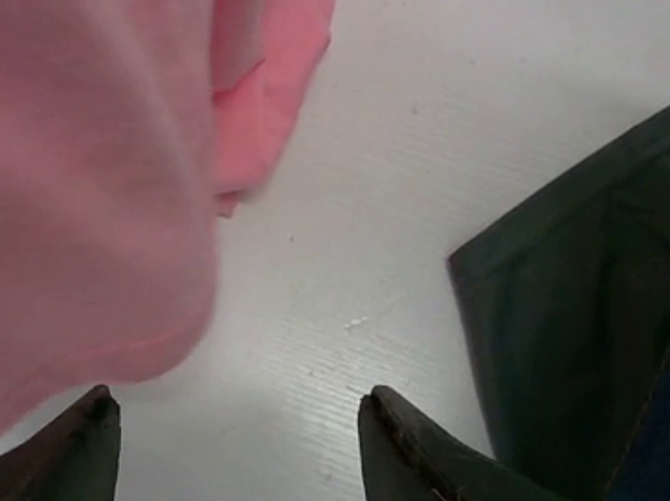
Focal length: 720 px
i need the depth for the spot at (384, 105)
Options: 3.36m | 0.80m | 1.64m | 0.39m
Answer: 0.39m
Tell me the distance between the spot at (340, 125) and the spot at (619, 327).
Options: 0.17m | 0.08m
Answer: 0.17m
Please determine how far apart the spot at (632, 345) and the spot at (267, 406) are.
Options: 0.18m | 0.09m
Answer: 0.18m
How far from the camera would you say the spot at (632, 345) is?
Options: 0.36m | 1.30m | 0.69m | 0.19m
Answer: 0.36m
How far does the camera sit from the spot at (619, 327)?
Options: 1.49m | 0.74m | 0.18m | 0.36m
Answer: 0.36m
